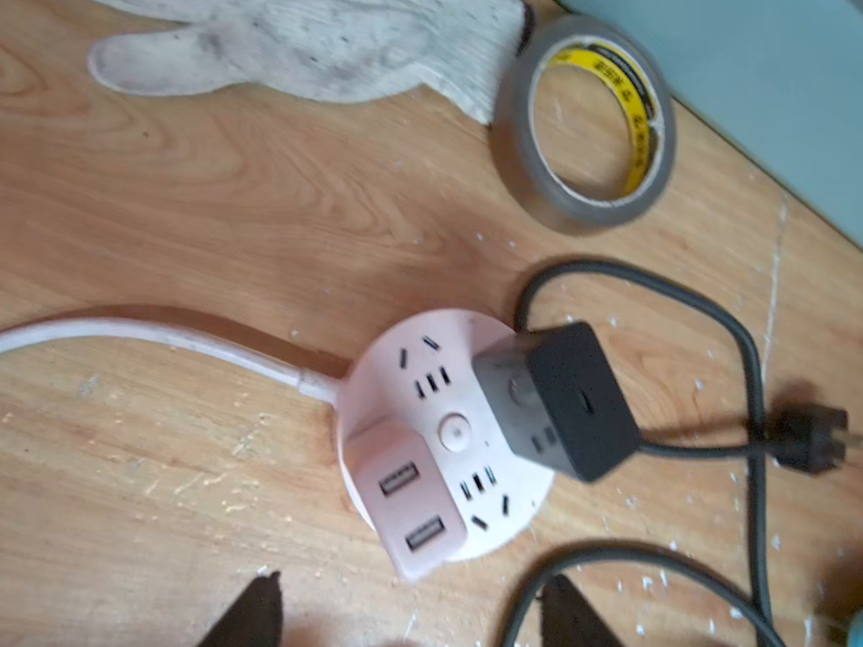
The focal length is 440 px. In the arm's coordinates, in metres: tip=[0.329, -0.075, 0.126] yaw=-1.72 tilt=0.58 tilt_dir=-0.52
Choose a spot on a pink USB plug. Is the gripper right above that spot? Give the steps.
Pink USB plug: pixel (407, 504)
Where the gripper would land: (371, 533)
Gap right in the image ≈ 0.011 m
Gap up in the image ≈ 0.008 m
Image right, in the arm's axes = (cos(yaw), sin(yaw)) = (cos(-1.72), sin(-1.72)) = (-0.149, -0.989)
Image up, in the arm's axes = (-sin(yaw), cos(yaw)) = (0.989, -0.149)
Move = gap right * image right + gap up * image up = 0.011 * (-0.149, -0.989) + 0.008 * (0.989, -0.149) = (0.006, -0.012) m
New position = tip + move = (0.329, -0.075) + (0.006, -0.012) = (0.335, -0.087) m
Length of the move = sqrt(0.006^2 + (-0.012)^2) = 0.013 m
Lined up (within 0.02 m)? 0.013 < 0.02, so yes
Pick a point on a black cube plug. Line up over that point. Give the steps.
Black cube plug: pixel (556, 404)
Where the gripper would land: (371, 533)
Gap right in the image ≈ 0.060 m
Gap up in the image ≈ 0.037 m
Image right, in the arm's axes = (cos(yaw), sin(yaw)) = (cos(-1.72), sin(-1.72)) = (-0.149, -0.989)
Image up, in the arm's axes = (-sin(yaw), cos(yaw)) = (0.989, -0.149)
Move = gap right * image right + gap up * image up = 0.060 * (-0.149, -0.989) + 0.037 * (0.989, -0.149) = (0.028, -0.065) m
New position = tip + move = (0.329, -0.075) + (0.028, -0.065) = (0.357, -0.140) m
Length of the move = sqrt(0.028^2 + (-0.065)^2) = 0.071 m
Lined up to begin with (within 0.02 m)? 0.071 >= 0.02, so no
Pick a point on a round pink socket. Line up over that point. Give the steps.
Round pink socket: pixel (447, 436)
Where the gripper would land: (371, 533)
Gap right in the image ≈ 0.039 m
Gap up in the image ≈ 0.022 m
Image right, in the arm's axes = (cos(yaw), sin(yaw)) = (cos(-1.72), sin(-1.72)) = (-0.149, -0.989)
Image up, in the arm's axes = (-sin(yaw), cos(yaw)) = (0.989, -0.149)
Move = gap right * image right + gap up * image up = 0.039 * (-0.149, -0.989) + 0.022 * (0.989, -0.149) = (0.016, -0.042) m
New position = tip + move = (0.329, -0.075) + (0.016, -0.042) = (0.345, -0.117) m
Length of the move = sqrt(0.016^2 + (-0.042)^2) = 0.045 m
Lined up to begin with (within 0.02 m)? 0.045 >= 0.02, so no
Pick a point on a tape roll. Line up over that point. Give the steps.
Tape roll: pixel (581, 120)
Where the gripper would land: (371, 533)
Gap right in the image ≈ 0.125 m
Gap up in the image ≈ 0.177 m
Image right, in the arm's axes = (cos(yaw), sin(yaw)) = (cos(-1.72), sin(-1.72)) = (-0.149, -0.989)
Image up, in the arm's axes = (-sin(yaw), cos(yaw)) = (0.989, -0.149)
Move = gap right * image right + gap up * image up = 0.125 * (-0.149, -0.989) + 0.177 * (0.989, -0.149) = (0.156, -0.150) m
New position = tip + move = (0.329, -0.075) + (0.156, -0.150) = (0.485, -0.225) m
Length of the move = sqrt(0.156^2 + (-0.150)^2) = 0.216 m
Lined up to begin with (within 0.02 m)? 0.216 >= 0.02, so no
